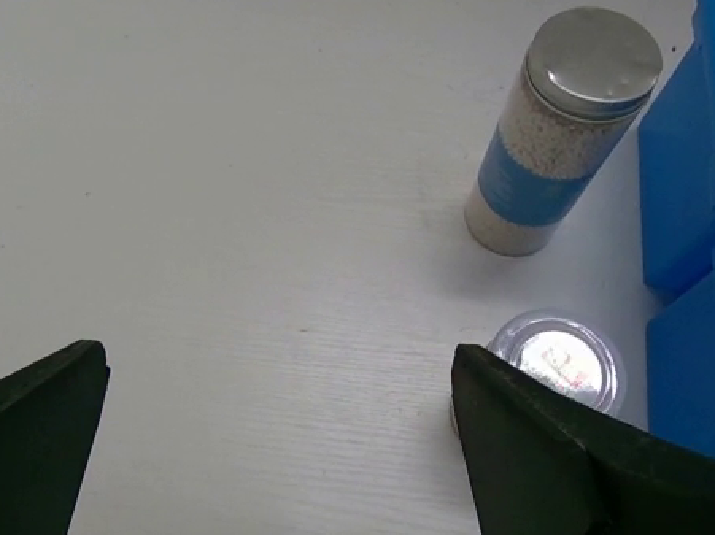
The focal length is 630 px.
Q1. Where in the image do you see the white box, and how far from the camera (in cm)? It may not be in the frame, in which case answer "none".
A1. none

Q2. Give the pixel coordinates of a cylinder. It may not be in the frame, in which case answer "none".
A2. x=564, y=138

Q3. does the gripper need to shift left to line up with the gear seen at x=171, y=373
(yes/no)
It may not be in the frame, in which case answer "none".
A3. none

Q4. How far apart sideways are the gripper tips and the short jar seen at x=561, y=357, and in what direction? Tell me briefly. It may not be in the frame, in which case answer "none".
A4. Looks like 12.3 centimetres to the right.

